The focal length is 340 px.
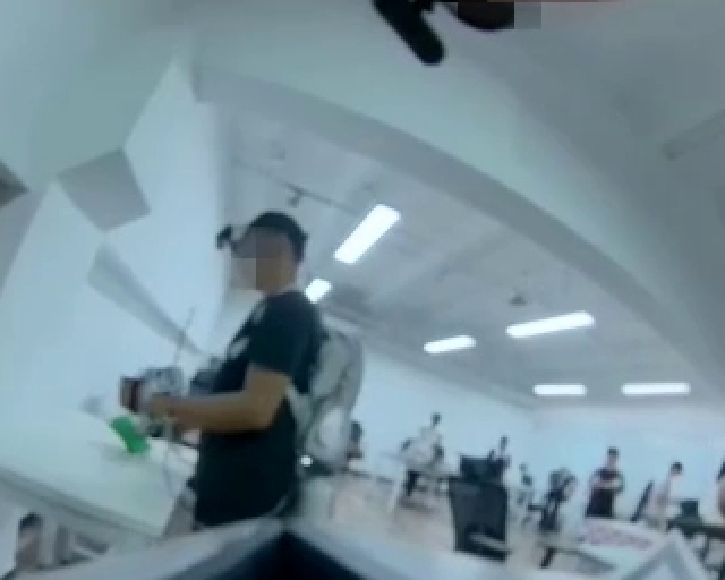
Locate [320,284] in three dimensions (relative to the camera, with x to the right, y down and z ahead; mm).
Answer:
(-574, -85, 4773)

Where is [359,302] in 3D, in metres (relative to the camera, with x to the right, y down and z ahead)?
(-0.046, 0.184, 5.206)

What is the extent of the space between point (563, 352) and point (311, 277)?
370.4 centimetres

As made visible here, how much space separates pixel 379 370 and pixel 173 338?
9.529 feet

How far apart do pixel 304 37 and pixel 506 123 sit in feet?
2.959

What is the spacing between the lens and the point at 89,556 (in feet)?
2.920

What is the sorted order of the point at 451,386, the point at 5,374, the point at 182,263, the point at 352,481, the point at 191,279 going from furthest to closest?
the point at 451,386 > the point at 352,481 > the point at 191,279 > the point at 182,263 > the point at 5,374

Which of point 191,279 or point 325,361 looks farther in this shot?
point 191,279

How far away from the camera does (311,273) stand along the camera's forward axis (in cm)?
474.0

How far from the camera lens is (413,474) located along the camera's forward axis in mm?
4452

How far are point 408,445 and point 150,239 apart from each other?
4218 millimetres

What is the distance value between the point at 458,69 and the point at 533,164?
1.714 ft

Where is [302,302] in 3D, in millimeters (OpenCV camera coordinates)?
(-151, 30, 863)

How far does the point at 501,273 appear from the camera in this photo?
11.765ft

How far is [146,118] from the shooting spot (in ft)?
2.741

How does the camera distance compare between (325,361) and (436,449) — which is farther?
(436,449)

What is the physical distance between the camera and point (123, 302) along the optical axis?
5.749 ft

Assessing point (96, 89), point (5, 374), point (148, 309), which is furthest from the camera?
point (148, 309)

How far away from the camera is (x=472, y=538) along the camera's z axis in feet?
4.542

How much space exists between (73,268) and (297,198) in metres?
2.456

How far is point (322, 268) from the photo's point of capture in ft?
14.964

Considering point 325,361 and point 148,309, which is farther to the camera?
point 148,309

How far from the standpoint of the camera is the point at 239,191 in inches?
133.90
